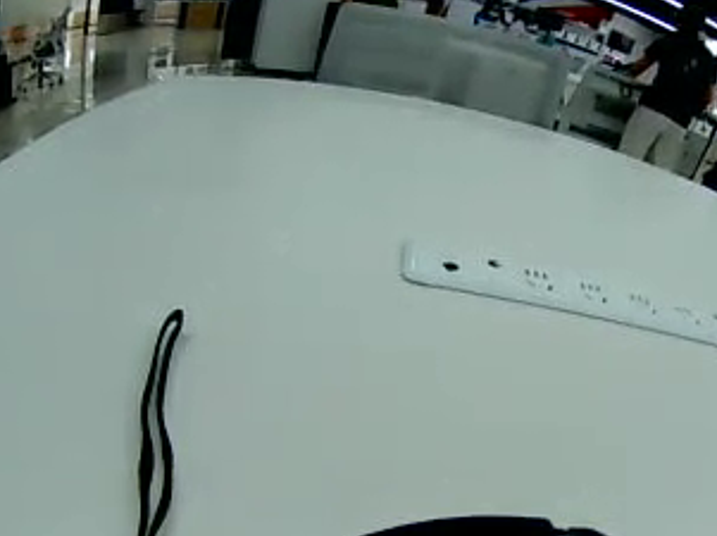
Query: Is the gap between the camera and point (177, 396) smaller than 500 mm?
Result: Yep
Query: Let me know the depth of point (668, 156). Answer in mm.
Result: 2468 mm
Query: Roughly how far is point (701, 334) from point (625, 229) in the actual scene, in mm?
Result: 178 mm
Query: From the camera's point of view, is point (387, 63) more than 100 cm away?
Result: Nope
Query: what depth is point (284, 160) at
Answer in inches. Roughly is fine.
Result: 18 in
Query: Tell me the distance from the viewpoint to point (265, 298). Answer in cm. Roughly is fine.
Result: 26 cm
